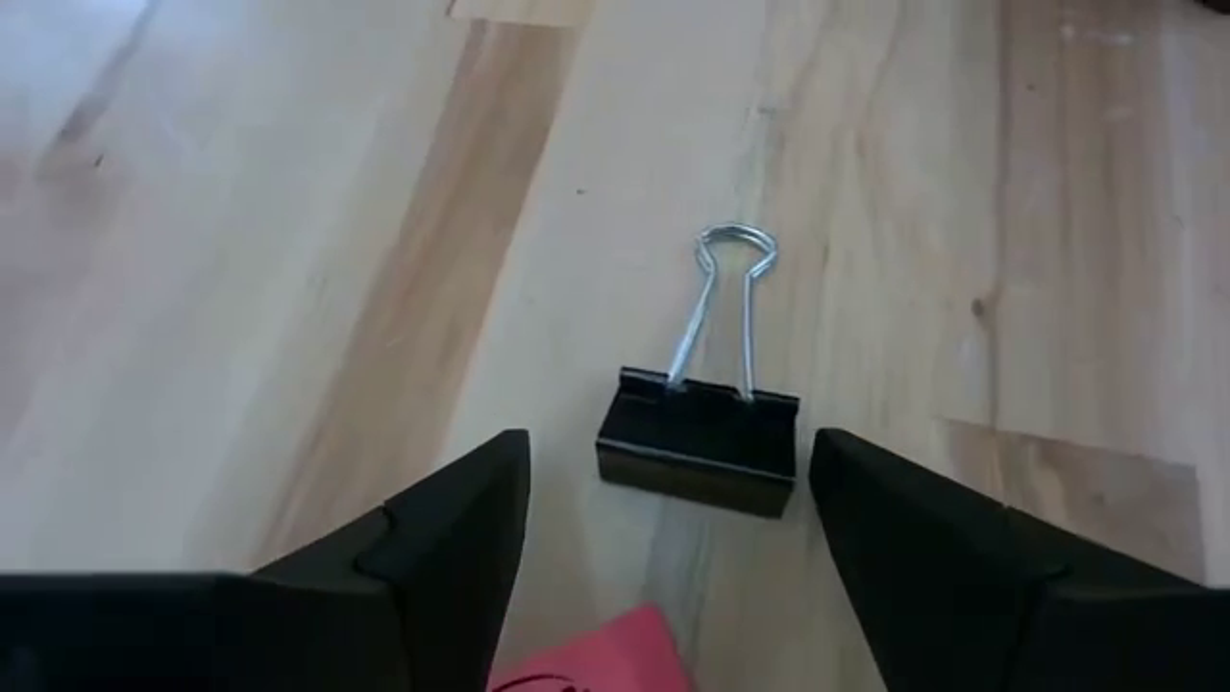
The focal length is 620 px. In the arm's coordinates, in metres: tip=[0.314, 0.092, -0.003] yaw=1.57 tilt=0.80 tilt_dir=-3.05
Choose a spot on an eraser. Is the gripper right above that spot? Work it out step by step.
Eraser: at (587, 658)
Spot straight below the gripper: (676, 460)
Error right in the image ≈ -0.016 m
Error up in the image ≈ -0.031 m
Image right, in the arm's axes = (cos(yaw), sin(yaw)) = (cos(1.57), sin(1.57)) = (0.001, 1.000)
Image up, in the arm's axes = (-sin(yaw), cos(yaw)) = (-1.000, 0.001)
Move = error right × image right + error up × image up = -0.016 × (0.001, 1.000) + (-0.031) × (-1.000, 0.001) = (0.031, -0.016) m
Target = tip + move = (0.314, 0.092) + (0.031, -0.016) = (0.345, 0.076) m
Length of the move = √(0.031² + (-0.016)²) = 0.035 m
Lined up (within 0.02 m)? 0.035 ≥ 0.02, so no
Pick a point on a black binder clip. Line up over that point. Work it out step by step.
Black binder clip: at (698, 431)
Spot straight below the gripper: (676, 460)
Error right in the image ≈ 0.004 m
Error up in the image ≈ 0.004 m
Image right, in the arm's axes = (cos(yaw), sin(yaw)) = (cos(1.57), sin(1.57)) = (0.001, 1.000)
Image up, in the arm's axes = (-sin(yaw), cos(yaw)) = (-1.000, 0.001)
Move = error right × image right + error up × image up = 0.004 × (0.001, 1.000) + 0.004 × (-1.000, 0.001) = (-0.004, 0.004) m
Target = tip + move = (0.314, 0.092) + (-0.004, 0.004) = (0.310, 0.096) m
Length of the move = √((-0.004)² + 0.004²) = 0.006 m
Lined up to begin with (within 0.02 m)? 0.006 < 0.02, so yes
